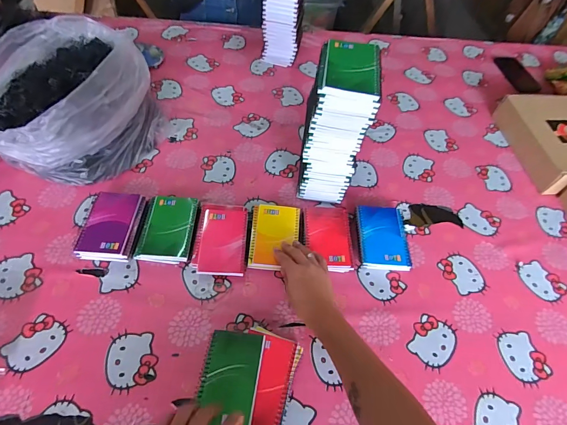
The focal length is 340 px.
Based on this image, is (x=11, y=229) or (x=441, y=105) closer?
(x=11, y=229)

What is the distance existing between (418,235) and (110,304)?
592 millimetres

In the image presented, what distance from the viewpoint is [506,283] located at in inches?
25.78

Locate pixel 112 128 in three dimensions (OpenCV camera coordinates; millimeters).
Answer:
(-349, -171, 692)

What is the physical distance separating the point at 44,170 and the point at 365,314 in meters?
0.69

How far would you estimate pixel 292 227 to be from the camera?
0.66 meters

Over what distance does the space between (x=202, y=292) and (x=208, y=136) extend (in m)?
0.39

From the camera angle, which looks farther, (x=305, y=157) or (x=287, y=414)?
(x=305, y=157)

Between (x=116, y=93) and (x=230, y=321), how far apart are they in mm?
495

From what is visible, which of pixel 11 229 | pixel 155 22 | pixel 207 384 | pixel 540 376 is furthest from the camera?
pixel 155 22

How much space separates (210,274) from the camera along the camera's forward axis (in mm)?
613

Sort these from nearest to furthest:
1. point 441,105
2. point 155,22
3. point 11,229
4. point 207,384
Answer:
1. point 207,384
2. point 11,229
3. point 441,105
4. point 155,22

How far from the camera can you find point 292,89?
943mm

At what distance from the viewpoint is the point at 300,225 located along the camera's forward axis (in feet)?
2.20

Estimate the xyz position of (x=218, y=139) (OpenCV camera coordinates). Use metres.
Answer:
(-0.156, -0.174, 0.814)

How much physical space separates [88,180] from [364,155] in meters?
0.61

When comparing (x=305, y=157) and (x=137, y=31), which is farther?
(x=137, y=31)

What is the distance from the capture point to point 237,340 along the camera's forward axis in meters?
0.52

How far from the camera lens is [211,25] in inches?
43.75

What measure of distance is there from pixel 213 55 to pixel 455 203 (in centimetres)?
78.7

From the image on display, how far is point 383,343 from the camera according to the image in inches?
22.38

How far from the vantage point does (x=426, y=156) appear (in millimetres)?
835

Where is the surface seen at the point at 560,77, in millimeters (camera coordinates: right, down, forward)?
(813, -398, 1000)
